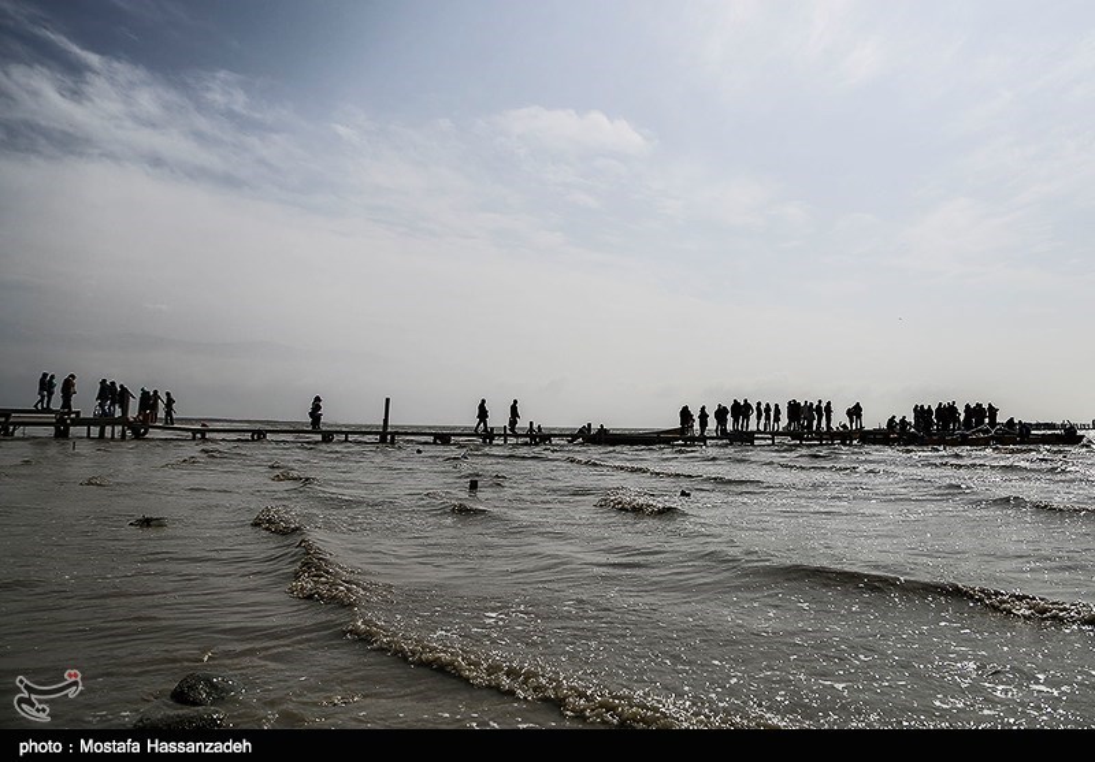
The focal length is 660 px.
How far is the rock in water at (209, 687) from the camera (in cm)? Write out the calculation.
Edge pixels: (171, 690), (240, 689)
Actual size ≈ 38.2 cm
Size in the image = sqrt((240 - 171)^2 + (690 - 689)^2) = 69 px
Depth = focal length * actual size / size in the image = 660 * 38.2 / 69 = 365.4 cm
